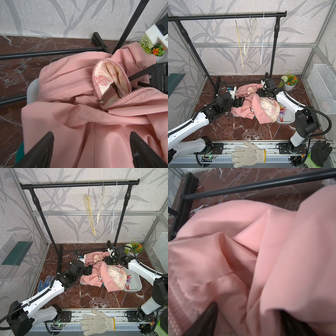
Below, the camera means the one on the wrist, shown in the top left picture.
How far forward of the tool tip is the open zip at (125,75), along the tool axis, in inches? 4.6 inches more.
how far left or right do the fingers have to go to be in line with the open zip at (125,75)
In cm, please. Maybe 6.8 centimeters right.
